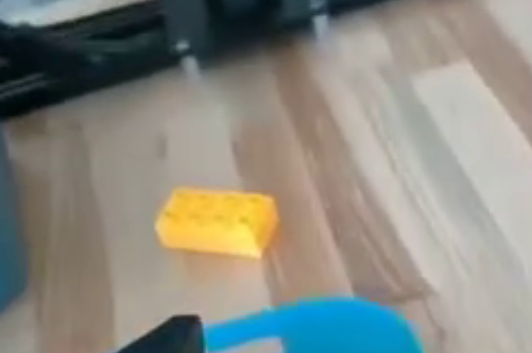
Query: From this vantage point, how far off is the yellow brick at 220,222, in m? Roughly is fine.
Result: Approximately 0.41 m
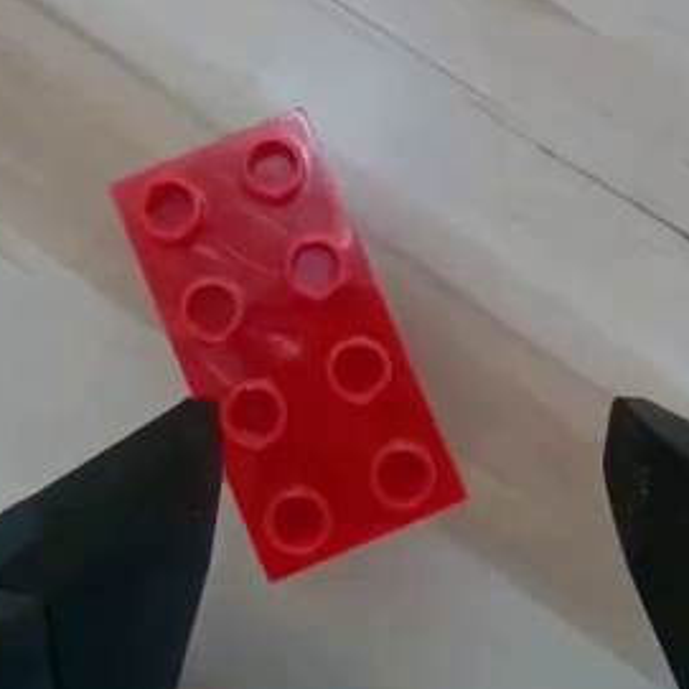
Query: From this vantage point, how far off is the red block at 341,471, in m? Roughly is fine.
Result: Approximately 0.12 m
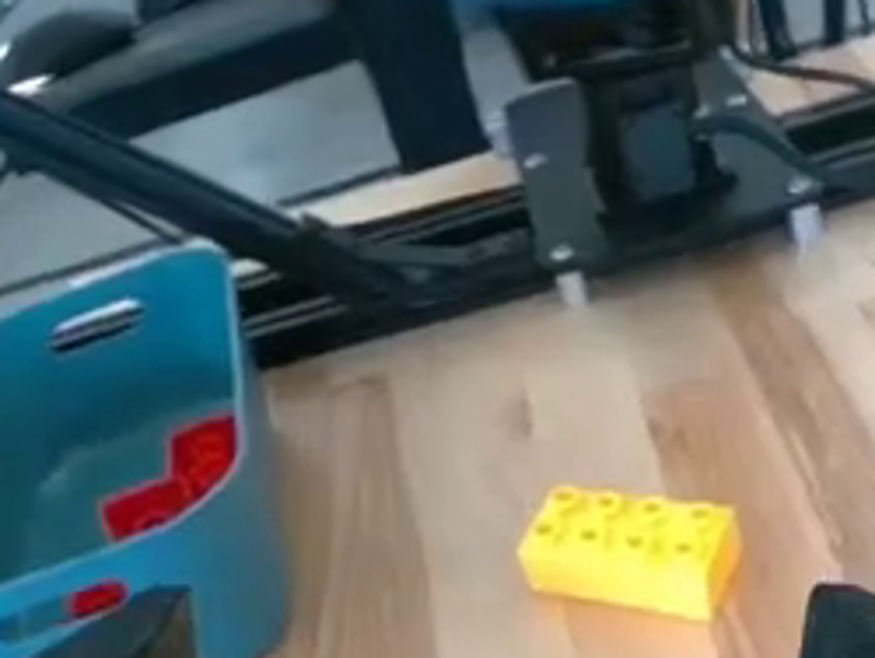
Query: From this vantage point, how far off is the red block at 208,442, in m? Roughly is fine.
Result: Approximately 0.48 m
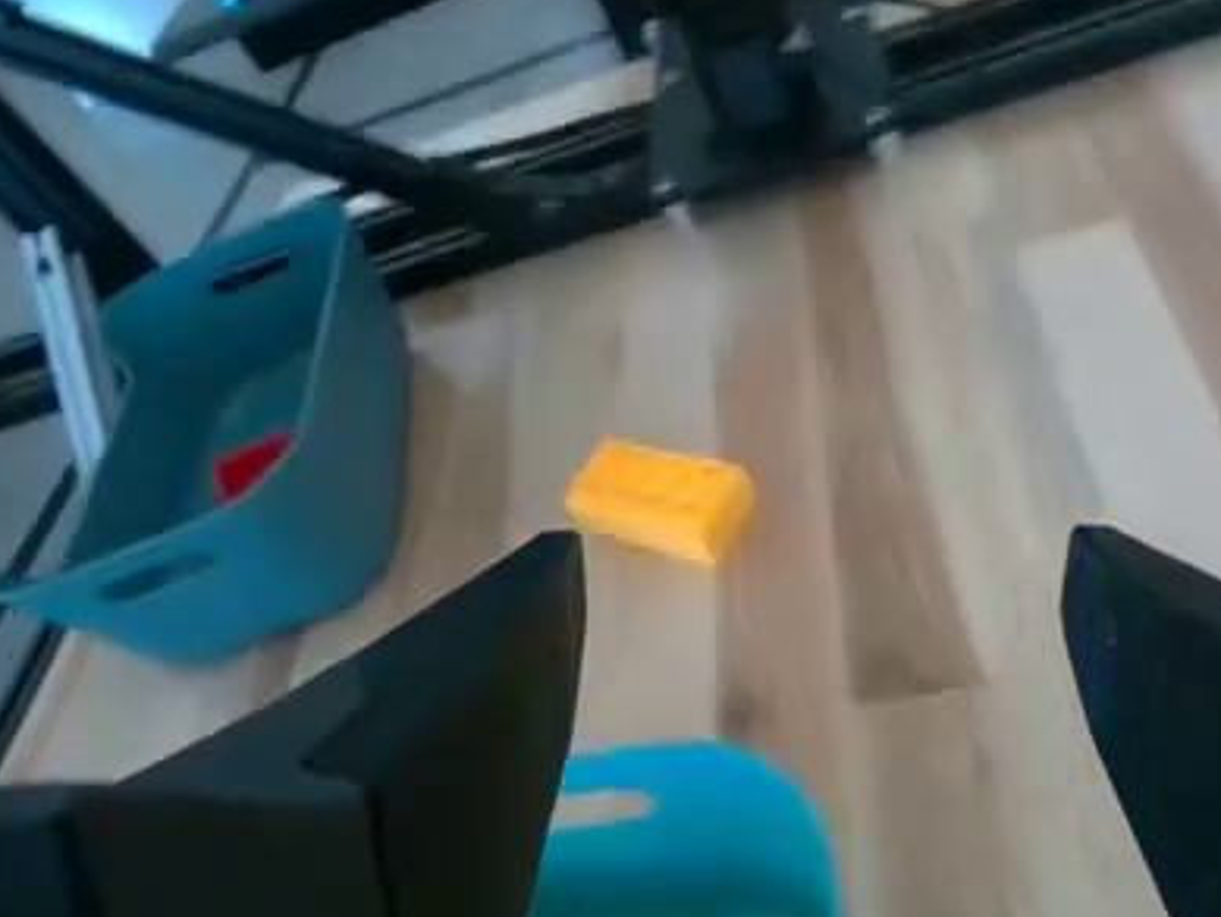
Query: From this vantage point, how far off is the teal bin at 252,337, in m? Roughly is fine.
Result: Approximately 0.53 m
